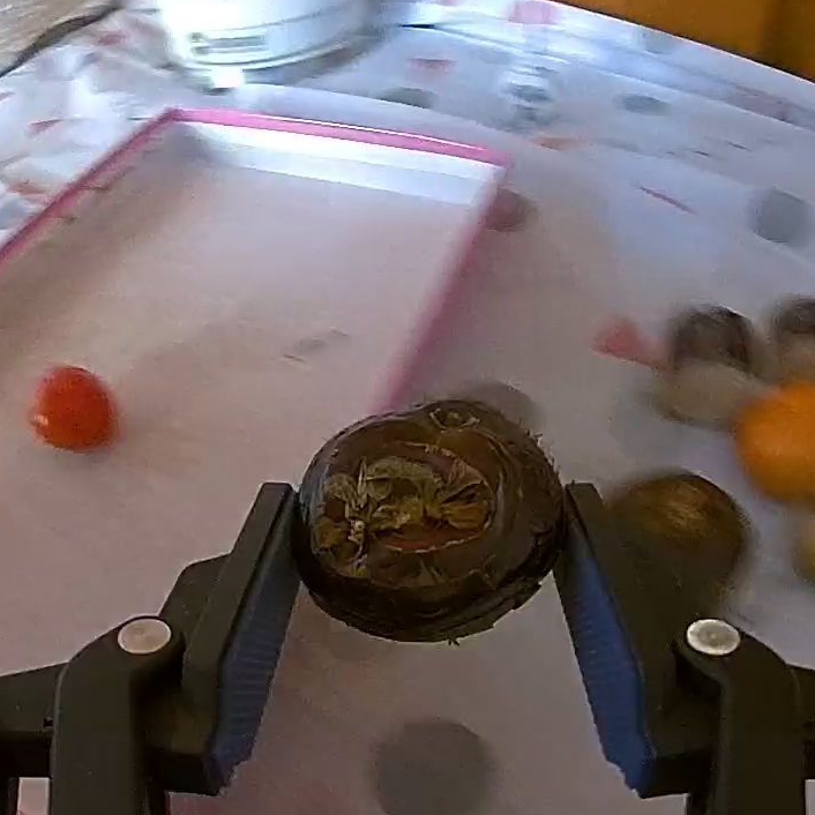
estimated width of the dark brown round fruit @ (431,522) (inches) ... 1.7
